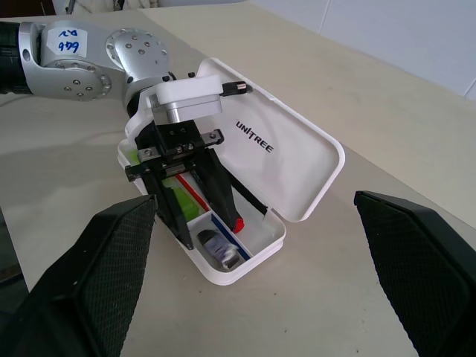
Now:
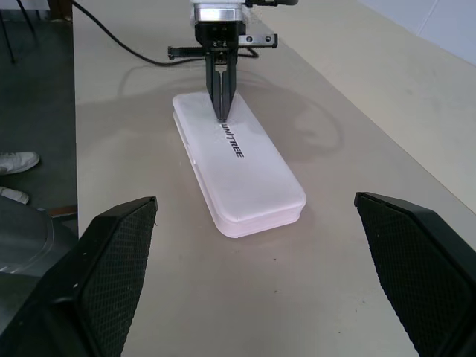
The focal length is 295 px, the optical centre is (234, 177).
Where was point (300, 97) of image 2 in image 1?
hidden
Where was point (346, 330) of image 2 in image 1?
[360, 345]
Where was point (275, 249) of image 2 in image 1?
[269, 283]
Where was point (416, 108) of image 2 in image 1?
[342, 105]
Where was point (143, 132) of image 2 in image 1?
[87, 188]
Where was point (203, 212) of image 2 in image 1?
[184, 264]
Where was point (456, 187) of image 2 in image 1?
[396, 174]
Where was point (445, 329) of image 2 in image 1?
on the gripper
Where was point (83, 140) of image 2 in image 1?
[15, 215]
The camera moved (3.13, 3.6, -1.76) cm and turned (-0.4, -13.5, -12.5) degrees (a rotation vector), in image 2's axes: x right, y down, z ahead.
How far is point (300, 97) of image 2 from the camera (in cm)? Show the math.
Same point in image 1: hidden, so can't triangulate
Depth: about 41.7 cm
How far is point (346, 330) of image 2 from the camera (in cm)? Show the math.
Same point in image 1: (360, 345)
Lens distortion: small
Without the rotation = (360, 345) rotated by (0.4, 13.5, 12.5) degrees = (405, 397)
Shift in y = 397 - 330 = 67 px
Pixels from centre = 397 - 177 = 220 px
Depth = (focal length * move down - pixels from centre * move ahead) / shift = (295 * 3.6 - 220 * (-1.76)) / 67 = (1062 - (-387.2)) / 67 = 1449.2 / 67 = 21.6 cm
